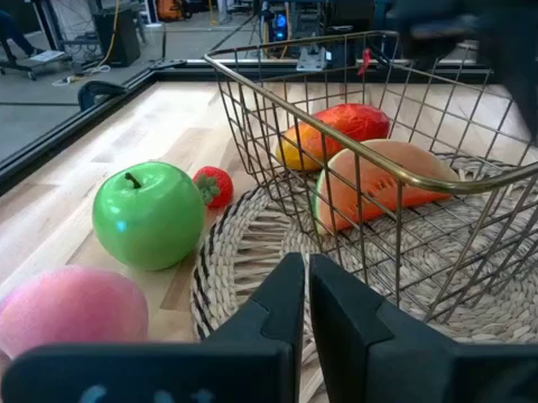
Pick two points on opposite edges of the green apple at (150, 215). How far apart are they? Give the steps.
Physical span ≈ 7.1 cm
Edge pixels: (100, 241), (198, 192)
Span in the image = √((198 − 100)² + (241 − 192)²) = 110 px
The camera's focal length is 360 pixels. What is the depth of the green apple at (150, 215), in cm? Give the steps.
Distance from the camera = focal length × physical span ÷ span in the image = 360 × 7.1 ÷ 110 = 23.2 cm
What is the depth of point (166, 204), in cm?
23.5
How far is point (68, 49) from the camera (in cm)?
334.1
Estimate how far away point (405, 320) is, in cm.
6.5
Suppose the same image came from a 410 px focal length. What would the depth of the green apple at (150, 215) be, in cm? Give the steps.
Distance from the camera = focal length × physical span ÷ span in the image = 410 × 7.1 ÷ 110 = 26.5 cm
